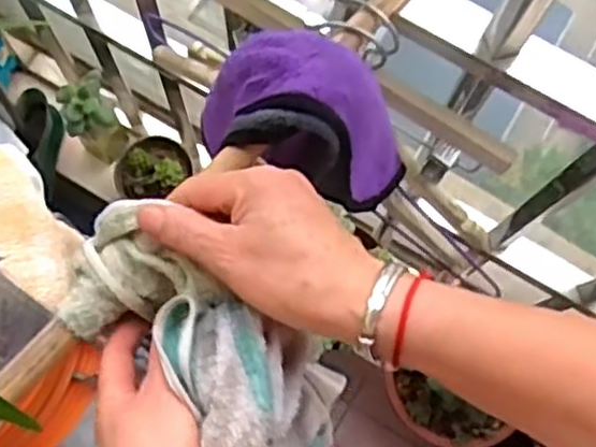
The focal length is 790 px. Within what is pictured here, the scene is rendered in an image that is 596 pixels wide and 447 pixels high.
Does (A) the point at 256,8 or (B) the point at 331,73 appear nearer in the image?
(B) the point at 331,73

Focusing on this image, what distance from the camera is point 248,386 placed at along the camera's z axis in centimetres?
36.1

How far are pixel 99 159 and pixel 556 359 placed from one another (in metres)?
0.953

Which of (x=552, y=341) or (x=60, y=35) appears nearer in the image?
(x=552, y=341)

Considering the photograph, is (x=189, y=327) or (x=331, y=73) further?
(x=331, y=73)

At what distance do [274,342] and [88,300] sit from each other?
4.28 inches

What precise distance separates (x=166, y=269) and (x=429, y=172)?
26.4 cm

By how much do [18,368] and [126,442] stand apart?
0.286 ft

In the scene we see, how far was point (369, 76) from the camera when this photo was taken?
0.468 m

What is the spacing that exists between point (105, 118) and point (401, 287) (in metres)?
0.819

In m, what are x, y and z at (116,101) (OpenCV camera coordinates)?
(-0.258, -0.174, 1.112)

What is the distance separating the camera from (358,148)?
48.2 centimetres

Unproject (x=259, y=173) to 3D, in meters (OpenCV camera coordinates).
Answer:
(-0.019, -0.024, 0.377)

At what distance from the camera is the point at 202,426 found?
1.191ft

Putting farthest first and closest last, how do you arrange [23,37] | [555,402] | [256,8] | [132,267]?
[23,37]
[256,8]
[132,267]
[555,402]

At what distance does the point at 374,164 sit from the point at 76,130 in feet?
2.129

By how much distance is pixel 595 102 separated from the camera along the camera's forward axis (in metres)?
0.498

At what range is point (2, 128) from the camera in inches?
40.95

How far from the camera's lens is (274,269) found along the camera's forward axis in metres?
0.352

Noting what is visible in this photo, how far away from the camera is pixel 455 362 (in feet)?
1.061

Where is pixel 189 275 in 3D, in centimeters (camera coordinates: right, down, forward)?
(-5.6, 2.7, 40.5)

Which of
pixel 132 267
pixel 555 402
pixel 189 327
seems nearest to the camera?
pixel 555 402

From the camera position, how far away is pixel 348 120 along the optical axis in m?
0.459
